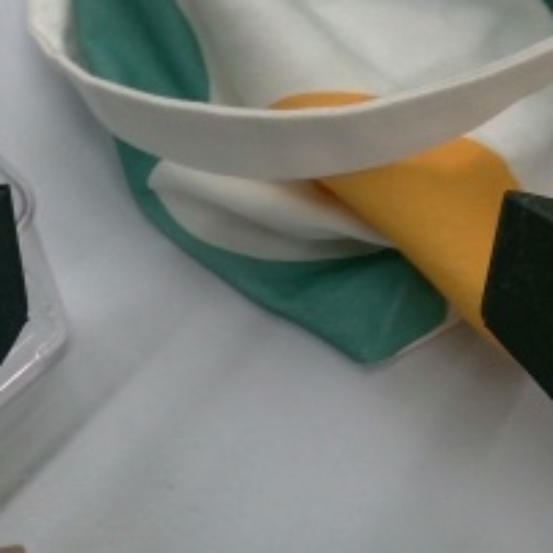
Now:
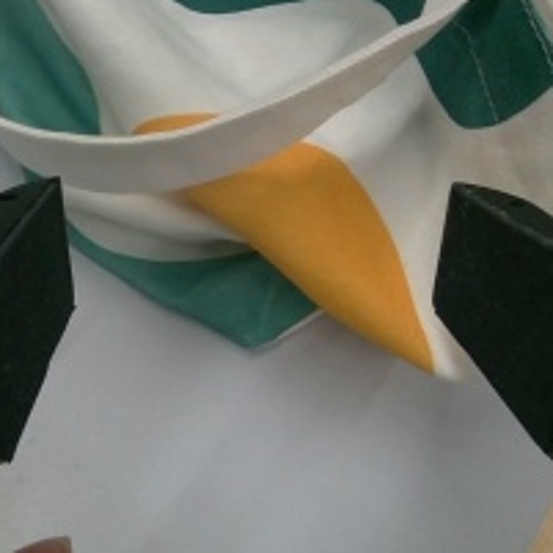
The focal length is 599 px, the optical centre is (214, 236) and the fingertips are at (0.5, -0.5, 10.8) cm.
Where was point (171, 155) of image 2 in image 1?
[326, 135]
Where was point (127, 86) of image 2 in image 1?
[266, 56]
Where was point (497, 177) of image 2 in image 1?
out of view
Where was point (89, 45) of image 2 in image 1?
[219, 7]
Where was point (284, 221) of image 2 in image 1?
[441, 222]
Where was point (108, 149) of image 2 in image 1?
[253, 124]
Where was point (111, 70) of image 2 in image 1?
[246, 36]
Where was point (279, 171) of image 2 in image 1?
[437, 166]
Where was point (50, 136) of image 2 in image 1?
[178, 104]
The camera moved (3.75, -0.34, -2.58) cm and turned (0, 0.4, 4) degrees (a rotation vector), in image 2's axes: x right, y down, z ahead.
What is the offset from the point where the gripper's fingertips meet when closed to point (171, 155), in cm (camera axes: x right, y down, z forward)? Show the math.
Same point in image 1: (326, 135)
Lens distortion: small
With the camera's turn undone = (326, 135) rotated by (0, -0.4, -4) degrees = (314, 128)
Shift in x = 314 - 171 = 143 px
Pixels from centre = 314 - 214 = 100 px
Depth = (focal length · move right - pixels from centre · move ahead) / shift = (599 · 3.75 - 100 · (-2.58)) / 143 = (2246.25 - (-258)) / 143 = 2504.25 / 143 = 17.5 cm
Right of the camera = (x - centre x) · depth / focal length = (171 - 214) · 17.5 / 599 = -1.3 cm
Down from the camera = (y - centre y) · depth / focal length = (155 - 236) · 17.5 / 599 = -2.4 cm
From the fingertips = (right, down, depth) - fingertips = (-1.3, -2.4, 17.5) - (0.5, -0.5, 10.8) = (-1.8, -1.9, 6.7) cm
Between the fingers? no
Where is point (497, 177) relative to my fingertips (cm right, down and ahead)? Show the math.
Same point in image 1: out of view, so can't triangulate
Depth ≈ 18.4 cm
Right of the camera = (x - centre x) · depth / focal length = (497 - 214) · 18.4 / 599 = 8.7 cm
Down from the camera = (y - centre y) · depth / focal length = (177 - 236) · 18.4 / 599 = -1.8 cm
From the fingertips = (right, down, depth) - fingertips = (8.7, -1.8, 18.4) - (0.5, -0.5, 10.8) = (8.2, -1.3, 7.6) cm
Between the fingers? no
